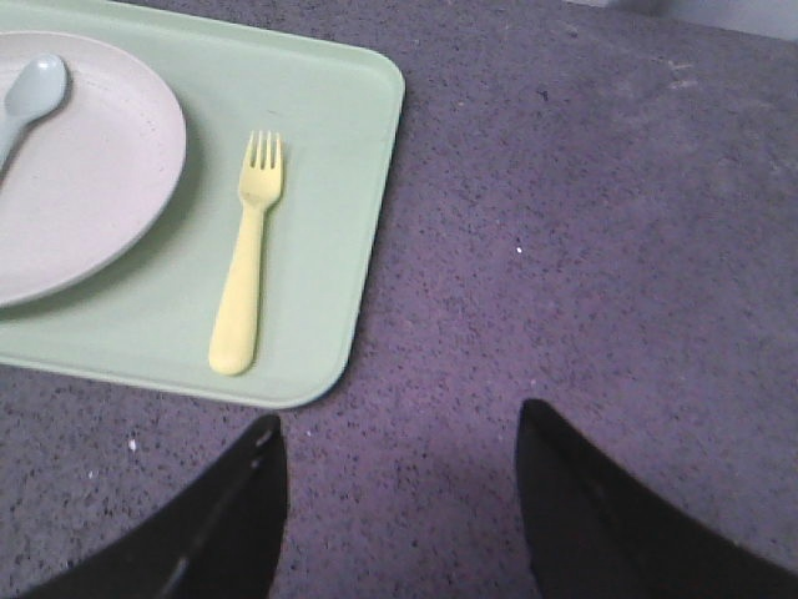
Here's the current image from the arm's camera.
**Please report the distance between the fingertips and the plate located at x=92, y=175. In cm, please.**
32.7 cm

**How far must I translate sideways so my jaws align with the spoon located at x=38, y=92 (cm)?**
left 22.7 cm

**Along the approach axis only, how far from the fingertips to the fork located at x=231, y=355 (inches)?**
7.2 in

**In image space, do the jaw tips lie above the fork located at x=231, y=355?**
no

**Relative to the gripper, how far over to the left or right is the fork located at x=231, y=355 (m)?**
left 0.088 m

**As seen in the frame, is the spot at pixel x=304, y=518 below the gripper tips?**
yes

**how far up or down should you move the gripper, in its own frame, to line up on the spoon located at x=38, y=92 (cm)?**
up 4.8 cm

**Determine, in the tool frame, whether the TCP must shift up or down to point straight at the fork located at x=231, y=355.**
down

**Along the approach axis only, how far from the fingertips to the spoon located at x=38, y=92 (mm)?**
301 mm

